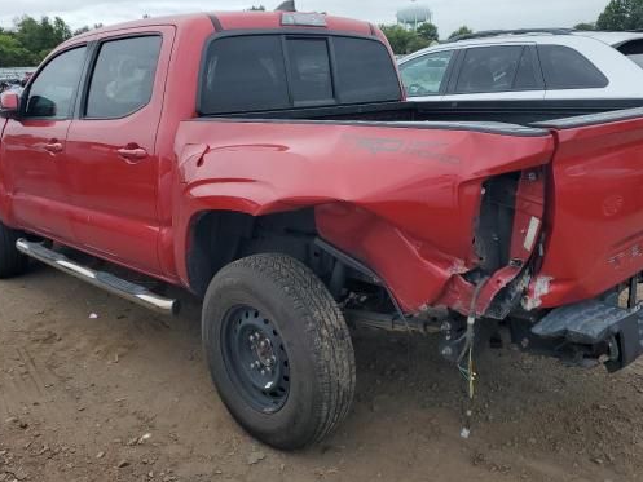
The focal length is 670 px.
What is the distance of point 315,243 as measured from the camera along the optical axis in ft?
9.80

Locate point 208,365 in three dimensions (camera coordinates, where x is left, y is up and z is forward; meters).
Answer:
(0.54, -0.60, 3.29)

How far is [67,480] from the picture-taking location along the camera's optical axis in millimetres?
2970

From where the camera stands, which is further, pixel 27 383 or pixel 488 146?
pixel 27 383

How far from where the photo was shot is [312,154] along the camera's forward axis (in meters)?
2.66

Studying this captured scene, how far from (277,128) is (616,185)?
4.45 ft

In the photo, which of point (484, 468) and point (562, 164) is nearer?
point (562, 164)

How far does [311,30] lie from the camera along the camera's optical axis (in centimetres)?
398

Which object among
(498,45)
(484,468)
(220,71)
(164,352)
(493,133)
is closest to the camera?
(493,133)

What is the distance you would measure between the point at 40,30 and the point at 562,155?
81833 mm

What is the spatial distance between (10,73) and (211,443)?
119 feet

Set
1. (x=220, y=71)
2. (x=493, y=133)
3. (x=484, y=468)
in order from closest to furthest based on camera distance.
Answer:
(x=493, y=133) < (x=484, y=468) < (x=220, y=71)

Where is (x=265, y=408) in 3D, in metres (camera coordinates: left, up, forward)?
(0.25, -0.76, 3.09)

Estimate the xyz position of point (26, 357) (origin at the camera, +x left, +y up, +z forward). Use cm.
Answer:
(181, -71, 420)

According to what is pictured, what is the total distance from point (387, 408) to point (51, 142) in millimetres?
2680

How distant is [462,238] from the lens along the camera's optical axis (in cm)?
231

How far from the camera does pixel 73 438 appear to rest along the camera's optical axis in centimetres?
329

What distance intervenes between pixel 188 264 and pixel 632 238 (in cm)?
204

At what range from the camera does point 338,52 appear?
412cm

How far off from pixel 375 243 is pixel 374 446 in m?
1.06

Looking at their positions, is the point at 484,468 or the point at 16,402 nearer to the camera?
the point at 484,468

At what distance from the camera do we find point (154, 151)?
11.3ft

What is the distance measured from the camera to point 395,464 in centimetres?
298
